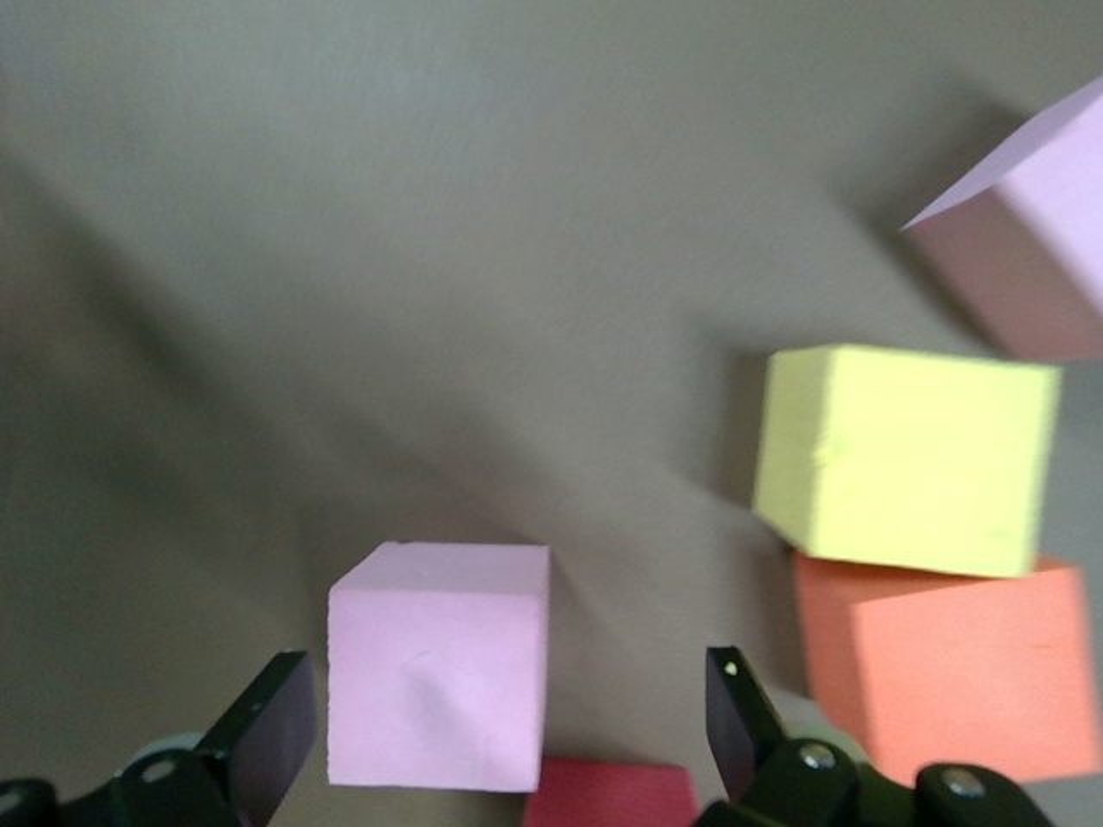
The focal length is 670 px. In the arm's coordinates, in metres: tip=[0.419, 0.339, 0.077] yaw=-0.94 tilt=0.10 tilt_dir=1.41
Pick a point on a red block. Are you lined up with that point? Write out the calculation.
Red block: pixel (610, 796)
Where the gripper would land: (521, 626)
Gap right in the picture ≈ 0.025 m
Gap up in the picture ≈ -0.078 m
Picture right, in the arm's axes = (cos(yaw), sin(yaw)) = (cos(-0.94), sin(-0.94)) = (0.590, -0.808)
Picture up, in the arm's axes = (-sin(yaw), cos(yaw)) = (0.808, 0.590)
Move = gap right × picture right + gap up × picture up = 0.025 × (0.590, -0.808) + (-0.078) × (0.808, 0.590) = (-0.048, -0.066) m
Goal = tip + move = (0.419, 0.339) + (-0.048, -0.066) = (0.371, 0.273) m
Distance to move = √((-0.048)² + (-0.066)²) = 0.082 m
Lined up (within 0.02 m)? 0.082 ≥ 0.02, so no
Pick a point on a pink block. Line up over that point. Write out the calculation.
Pink block: pixel (440, 664)
Where the gripper would land: (521, 626)
Gap right in the picture ≈ -0.023 m
Gap up in the picture ≈ -0.011 m
Picture right, in the arm's axes = (cos(yaw), sin(yaw)) = (cos(-0.94), sin(-0.94)) = (0.590, -0.808)
Picture up, in the arm's axes = (-sin(yaw), cos(yaw)) = (0.808, 0.590)
Move = gap right × picture right + gap up × picture up = -0.023 × (0.590, -0.808) + (-0.011) × (0.808, 0.590) = (-0.022, 0.012) m
Goal = tip + move = (0.419, 0.339) + (-0.022, 0.012) = (0.397, 0.351) m
Distance to move = √((-0.022)² + 0.012²) = 0.025 m
Lined up before moving (within 0.02 m)? 0.025 ≥ 0.02, so no
